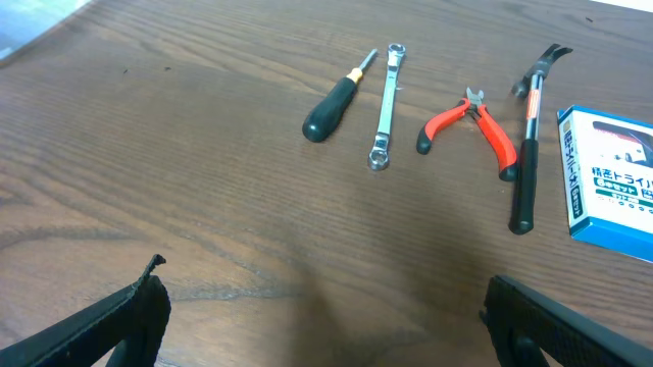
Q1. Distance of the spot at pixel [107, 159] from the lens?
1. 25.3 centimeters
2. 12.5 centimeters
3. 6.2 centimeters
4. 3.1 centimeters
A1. 1.

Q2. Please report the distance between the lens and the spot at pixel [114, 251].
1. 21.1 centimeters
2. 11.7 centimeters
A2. 1.

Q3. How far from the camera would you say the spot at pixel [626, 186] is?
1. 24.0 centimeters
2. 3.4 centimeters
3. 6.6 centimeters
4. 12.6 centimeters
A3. 1.

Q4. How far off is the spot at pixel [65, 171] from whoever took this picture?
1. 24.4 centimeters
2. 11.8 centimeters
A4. 1.

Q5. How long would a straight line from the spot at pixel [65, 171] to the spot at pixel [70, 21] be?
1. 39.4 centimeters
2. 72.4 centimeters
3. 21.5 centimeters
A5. 3.

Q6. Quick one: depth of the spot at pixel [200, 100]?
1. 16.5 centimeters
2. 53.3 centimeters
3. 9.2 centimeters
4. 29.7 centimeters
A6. 4.

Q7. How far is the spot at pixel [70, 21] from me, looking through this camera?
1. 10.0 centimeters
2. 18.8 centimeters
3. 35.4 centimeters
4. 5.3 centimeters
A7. 3.

